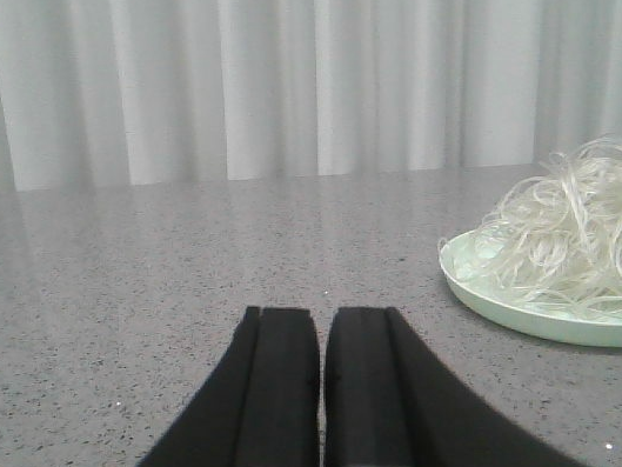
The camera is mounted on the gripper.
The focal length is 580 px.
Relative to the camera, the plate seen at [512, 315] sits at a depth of 0.342 metres.
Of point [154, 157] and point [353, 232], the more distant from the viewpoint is point [154, 157].
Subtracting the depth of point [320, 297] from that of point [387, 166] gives 0.404 metres.
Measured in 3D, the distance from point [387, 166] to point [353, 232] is 0.289 metres.
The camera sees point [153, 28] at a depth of 0.743 metres.
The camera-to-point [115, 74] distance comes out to 0.761 metres.
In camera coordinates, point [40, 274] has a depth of 0.493 metres.
